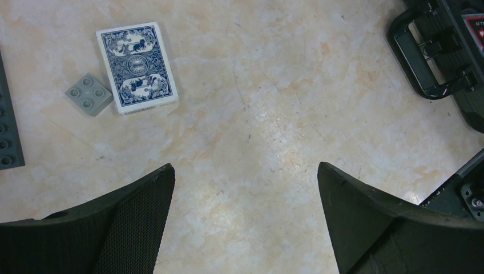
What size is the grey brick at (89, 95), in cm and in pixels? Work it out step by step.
True size ≈ 3.2 cm
Opposite edges: (79, 106), (101, 84)
Apparent size = sqrt((101 - 79)^2 + (106 - 84)^2) = 31 px
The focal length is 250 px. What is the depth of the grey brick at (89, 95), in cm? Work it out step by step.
Distance = focal length * true size / apparent size = 250 * 3.2 / 31 = 25.8 cm
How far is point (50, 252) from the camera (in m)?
0.06
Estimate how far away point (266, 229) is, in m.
0.32
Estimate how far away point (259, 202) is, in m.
0.31
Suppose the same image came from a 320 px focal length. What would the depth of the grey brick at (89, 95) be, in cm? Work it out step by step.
Distance = focal length * true size / apparent size = 320 * 3.2 / 31 = 33.0 cm
